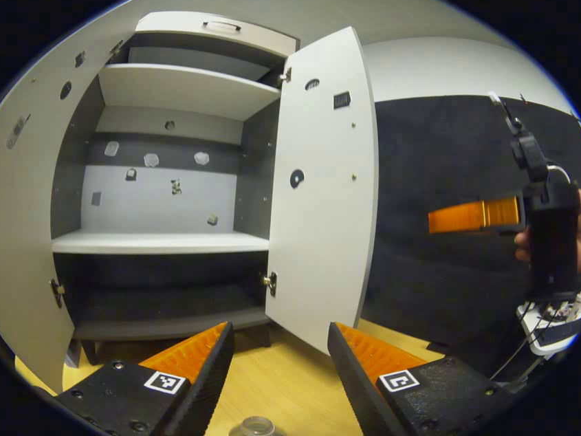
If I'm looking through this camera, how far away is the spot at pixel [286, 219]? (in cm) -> 43.3
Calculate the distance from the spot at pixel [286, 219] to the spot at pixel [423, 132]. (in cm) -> 121.0
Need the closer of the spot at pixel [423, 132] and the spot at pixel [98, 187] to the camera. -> spot at pixel [98, 187]
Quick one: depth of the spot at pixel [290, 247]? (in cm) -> 41.6
